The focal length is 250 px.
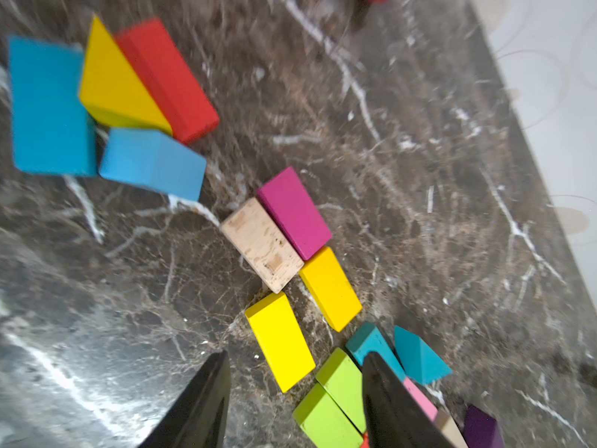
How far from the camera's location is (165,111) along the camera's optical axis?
14.3 cm

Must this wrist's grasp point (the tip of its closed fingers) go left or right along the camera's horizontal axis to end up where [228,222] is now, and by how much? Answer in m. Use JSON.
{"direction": "left", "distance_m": 0.043}

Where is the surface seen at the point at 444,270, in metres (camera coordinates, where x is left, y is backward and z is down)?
(-0.156, -0.272, 0.046)

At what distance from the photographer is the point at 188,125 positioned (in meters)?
0.149

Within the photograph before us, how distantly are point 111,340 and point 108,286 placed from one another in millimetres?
30

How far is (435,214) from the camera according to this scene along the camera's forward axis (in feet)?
0.870

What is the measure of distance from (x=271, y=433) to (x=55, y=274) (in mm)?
178

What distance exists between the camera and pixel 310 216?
187 millimetres

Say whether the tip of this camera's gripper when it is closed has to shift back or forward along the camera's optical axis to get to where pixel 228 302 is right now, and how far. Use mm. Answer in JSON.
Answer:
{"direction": "forward", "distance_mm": 82}

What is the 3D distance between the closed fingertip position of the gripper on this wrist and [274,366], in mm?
94

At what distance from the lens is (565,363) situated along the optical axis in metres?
0.395

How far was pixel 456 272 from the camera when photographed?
281 millimetres

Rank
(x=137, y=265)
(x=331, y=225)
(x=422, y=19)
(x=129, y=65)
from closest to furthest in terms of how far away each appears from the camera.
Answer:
(x=129, y=65) < (x=137, y=265) < (x=331, y=225) < (x=422, y=19)

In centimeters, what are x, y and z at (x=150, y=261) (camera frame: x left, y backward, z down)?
(9.3, -15.5, 2.2)

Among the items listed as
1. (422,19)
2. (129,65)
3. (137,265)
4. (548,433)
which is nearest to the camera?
(129,65)

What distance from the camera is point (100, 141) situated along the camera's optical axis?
5.64 inches

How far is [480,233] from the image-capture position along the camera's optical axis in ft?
0.980

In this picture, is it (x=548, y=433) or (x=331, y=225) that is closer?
(x=331, y=225)

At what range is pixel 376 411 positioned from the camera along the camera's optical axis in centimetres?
7.9

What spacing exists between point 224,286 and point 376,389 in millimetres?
124

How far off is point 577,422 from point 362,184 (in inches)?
21.72

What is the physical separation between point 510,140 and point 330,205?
280 mm

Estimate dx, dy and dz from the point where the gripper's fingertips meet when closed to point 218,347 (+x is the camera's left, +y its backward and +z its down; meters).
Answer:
(0.054, -0.079, 0.030)

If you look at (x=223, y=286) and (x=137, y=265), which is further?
(x=223, y=286)

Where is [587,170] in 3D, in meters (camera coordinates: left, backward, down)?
(-0.405, -0.358, -0.070)

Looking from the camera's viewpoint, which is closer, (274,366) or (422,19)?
(274,366)

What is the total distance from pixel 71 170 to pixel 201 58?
3.96 inches
